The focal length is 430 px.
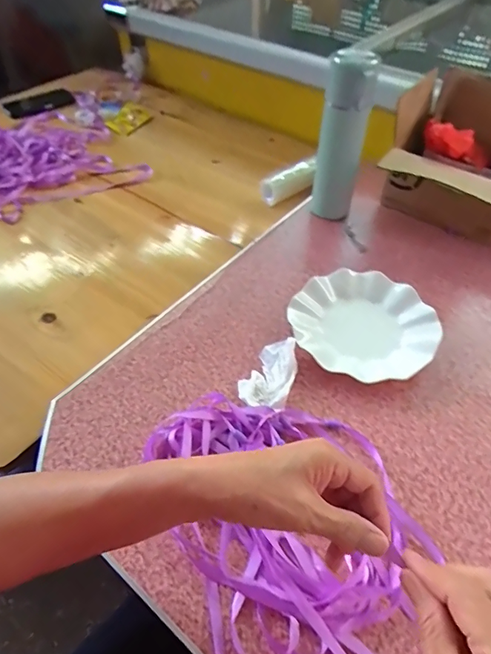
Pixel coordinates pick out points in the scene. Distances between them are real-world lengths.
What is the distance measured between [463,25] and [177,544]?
2.218m

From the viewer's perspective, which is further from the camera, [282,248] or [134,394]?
[282,248]

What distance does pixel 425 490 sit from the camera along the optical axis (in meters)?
0.440

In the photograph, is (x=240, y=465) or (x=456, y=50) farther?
(x=456, y=50)

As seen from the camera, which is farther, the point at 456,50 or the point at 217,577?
the point at 456,50

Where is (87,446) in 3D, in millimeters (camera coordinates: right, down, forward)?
(-172, 129, 471)

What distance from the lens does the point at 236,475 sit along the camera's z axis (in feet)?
0.980

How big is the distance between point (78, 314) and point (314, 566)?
494 mm

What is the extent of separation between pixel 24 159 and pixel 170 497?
2.661 feet

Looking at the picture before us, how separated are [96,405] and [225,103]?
3.140ft

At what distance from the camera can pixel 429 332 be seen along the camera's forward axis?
55.4cm

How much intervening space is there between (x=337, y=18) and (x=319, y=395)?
6.827 feet

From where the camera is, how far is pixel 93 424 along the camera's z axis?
48.9 cm

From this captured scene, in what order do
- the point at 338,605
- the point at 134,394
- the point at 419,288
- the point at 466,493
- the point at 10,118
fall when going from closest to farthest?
the point at 338,605 < the point at 466,493 < the point at 134,394 < the point at 419,288 < the point at 10,118

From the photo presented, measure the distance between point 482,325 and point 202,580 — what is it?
0.469 metres

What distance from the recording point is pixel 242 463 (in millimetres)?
305

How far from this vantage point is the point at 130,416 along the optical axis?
0.496 metres

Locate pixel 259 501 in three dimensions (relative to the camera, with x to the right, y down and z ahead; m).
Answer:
(0.009, 0.115, 0.286)

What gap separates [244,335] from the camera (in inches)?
22.45

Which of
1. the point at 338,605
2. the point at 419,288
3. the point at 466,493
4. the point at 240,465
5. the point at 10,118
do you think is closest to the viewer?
the point at 240,465

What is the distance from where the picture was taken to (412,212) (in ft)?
2.413

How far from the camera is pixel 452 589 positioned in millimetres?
253

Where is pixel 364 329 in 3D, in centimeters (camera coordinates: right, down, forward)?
(15.7, 0.3, 57.3)
